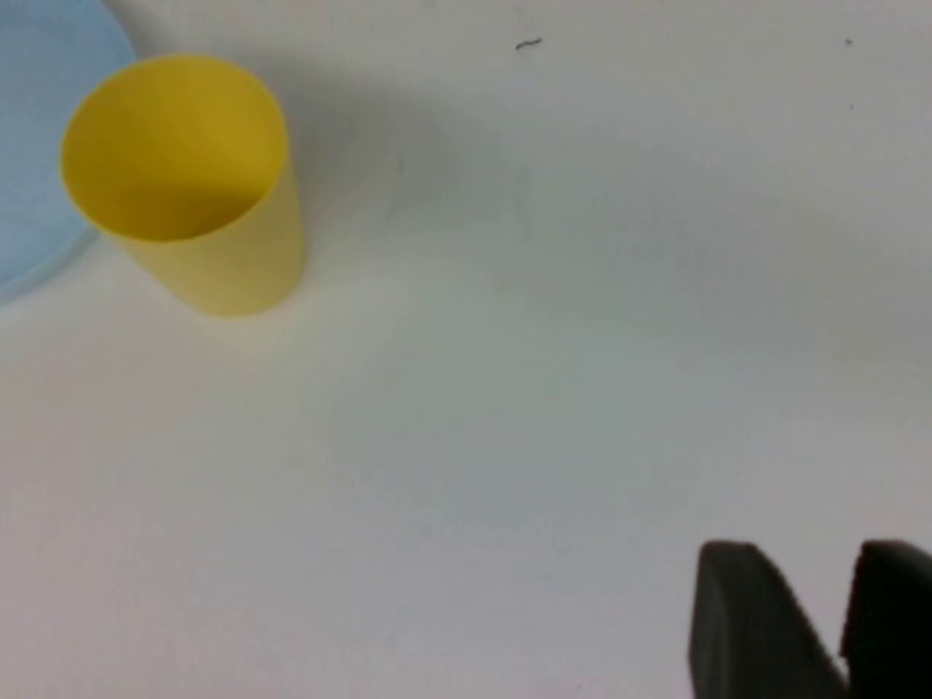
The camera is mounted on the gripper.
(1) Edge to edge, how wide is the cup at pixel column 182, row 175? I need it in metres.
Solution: That'd be about 0.106 metres.
